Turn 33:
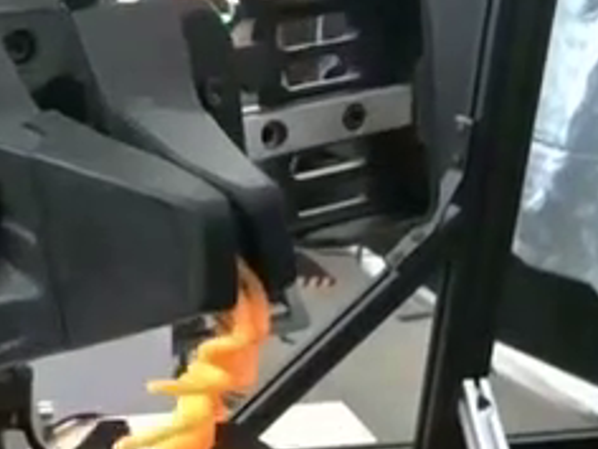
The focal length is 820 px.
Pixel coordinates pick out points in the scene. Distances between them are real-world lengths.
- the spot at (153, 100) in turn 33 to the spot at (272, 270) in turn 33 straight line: 5 cm
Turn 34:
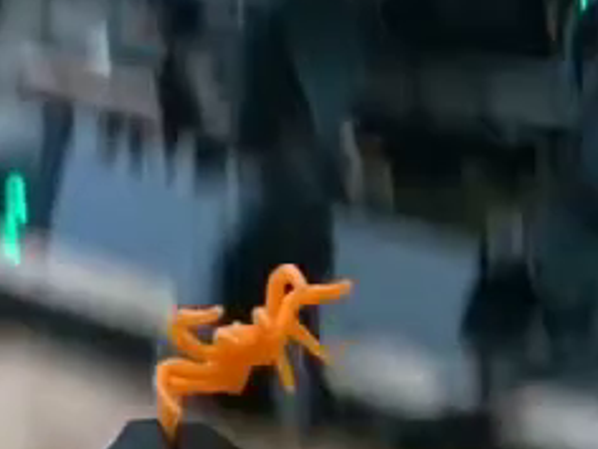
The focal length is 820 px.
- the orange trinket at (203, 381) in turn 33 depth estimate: 10 cm
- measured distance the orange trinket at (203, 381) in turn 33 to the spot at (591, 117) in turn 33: 273 cm
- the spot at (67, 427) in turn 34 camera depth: 57 cm
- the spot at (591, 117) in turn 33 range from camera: 269 cm
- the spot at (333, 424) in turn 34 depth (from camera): 67 cm
